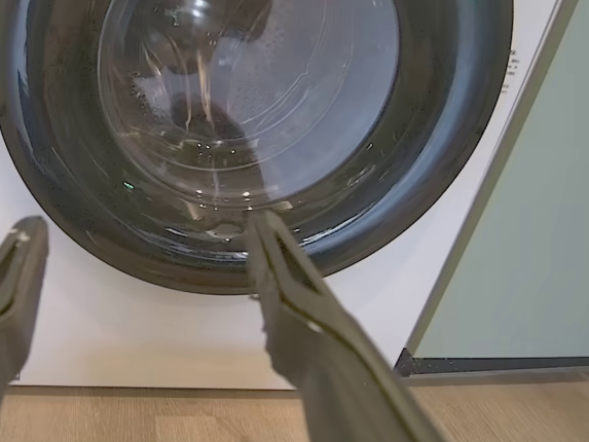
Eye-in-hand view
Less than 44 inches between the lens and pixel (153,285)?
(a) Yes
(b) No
(a)
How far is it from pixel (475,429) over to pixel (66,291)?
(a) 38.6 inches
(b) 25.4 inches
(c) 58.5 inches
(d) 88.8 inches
(b)
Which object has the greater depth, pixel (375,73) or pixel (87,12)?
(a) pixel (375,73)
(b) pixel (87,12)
(a)
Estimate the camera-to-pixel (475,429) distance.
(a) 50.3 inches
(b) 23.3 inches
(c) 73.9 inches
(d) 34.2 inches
(d)
